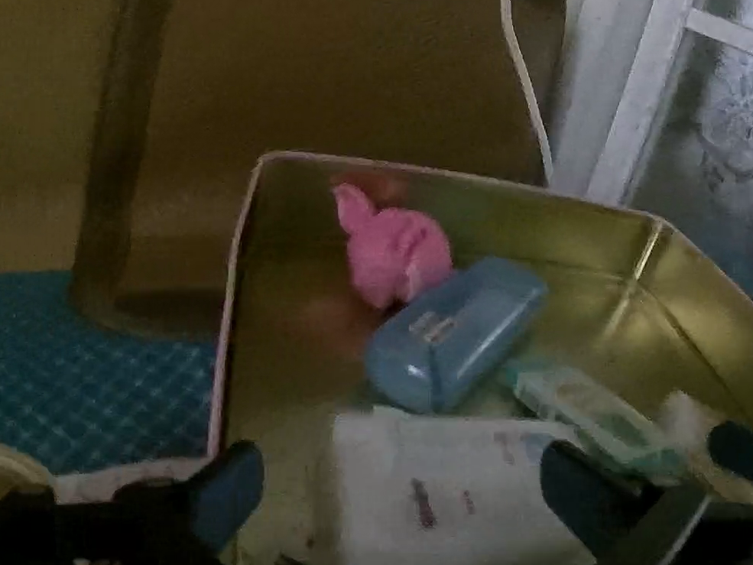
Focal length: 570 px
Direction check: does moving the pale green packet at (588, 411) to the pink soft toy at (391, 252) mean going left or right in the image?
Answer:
left
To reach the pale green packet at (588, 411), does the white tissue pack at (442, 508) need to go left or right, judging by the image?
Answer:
right
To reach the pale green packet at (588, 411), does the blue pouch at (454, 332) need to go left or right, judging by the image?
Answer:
right
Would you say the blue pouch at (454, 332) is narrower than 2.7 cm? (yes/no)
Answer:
no
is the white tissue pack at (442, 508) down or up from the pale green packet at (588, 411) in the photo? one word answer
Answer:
down
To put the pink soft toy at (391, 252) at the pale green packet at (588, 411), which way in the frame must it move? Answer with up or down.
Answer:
down
